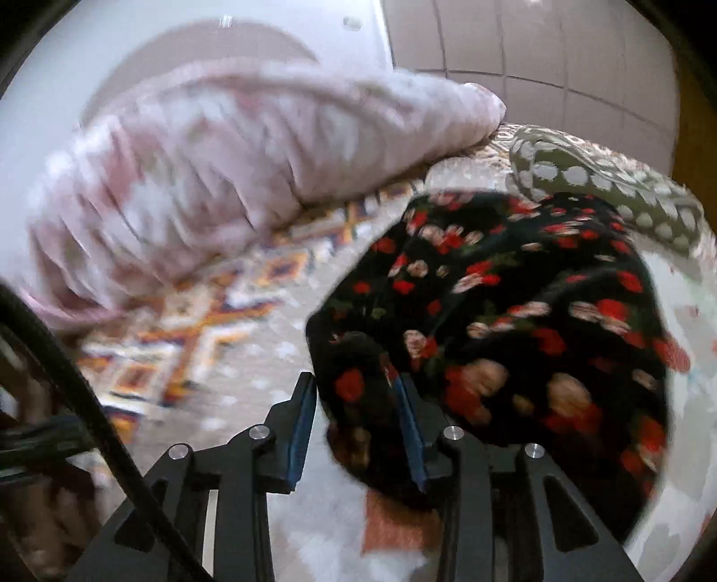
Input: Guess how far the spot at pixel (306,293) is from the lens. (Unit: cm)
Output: Maybe 28.5cm.
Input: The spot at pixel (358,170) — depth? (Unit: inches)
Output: The spot at pixel (358,170) sits about 14.8in away.
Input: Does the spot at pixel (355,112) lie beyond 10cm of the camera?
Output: Yes.
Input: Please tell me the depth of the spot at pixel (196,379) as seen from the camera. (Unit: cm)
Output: Roughly 23.3cm.
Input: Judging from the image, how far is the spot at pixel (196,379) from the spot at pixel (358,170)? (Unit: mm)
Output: Just about 350mm.
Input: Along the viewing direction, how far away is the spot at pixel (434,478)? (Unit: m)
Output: I'd say 0.061m.
